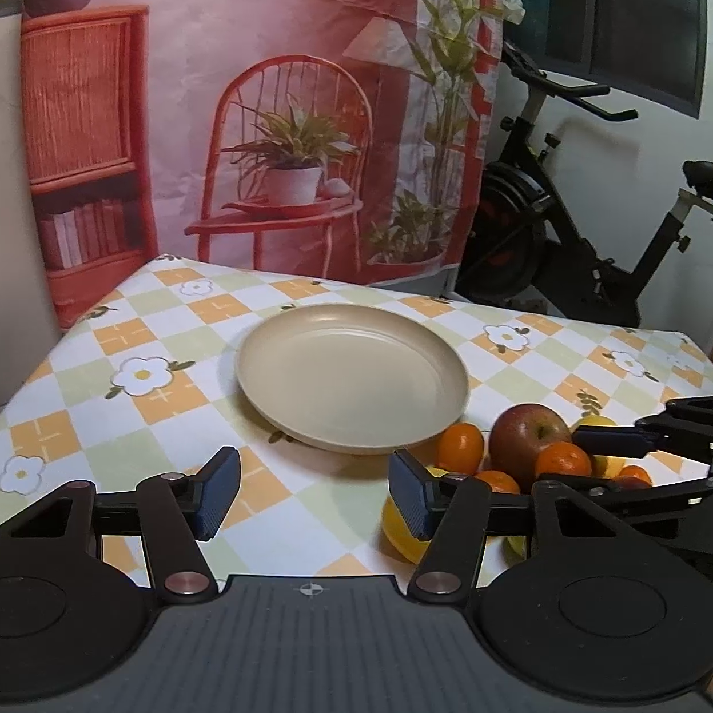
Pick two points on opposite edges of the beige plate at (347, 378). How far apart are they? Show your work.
Actual span ≈ 19.3 cm
Opposite edges: (236, 364), (467, 393)
Span in pixels = sqrt((467 - 236)^2 + (393 - 364)^2) = 233 px
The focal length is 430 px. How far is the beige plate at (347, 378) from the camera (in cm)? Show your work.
Depth = focal length * actual span / span in pixels = 430 * 19.3 / 233 = 35.6 cm
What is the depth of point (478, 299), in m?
1.503
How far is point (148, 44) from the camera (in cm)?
53.8
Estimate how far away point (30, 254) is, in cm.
83.4
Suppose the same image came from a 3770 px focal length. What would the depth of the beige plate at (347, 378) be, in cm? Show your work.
Depth = focal length * actual span / span in pixels = 3770 * 19.3 / 233 = 312.3 cm
